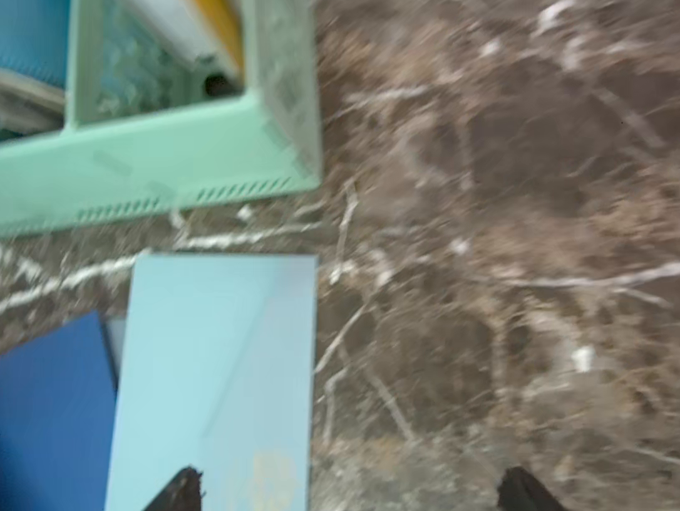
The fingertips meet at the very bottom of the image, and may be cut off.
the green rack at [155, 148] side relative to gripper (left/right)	left
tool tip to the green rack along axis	121 millimeters
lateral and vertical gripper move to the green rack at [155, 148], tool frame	left 87 millimeters / up 44 millimeters
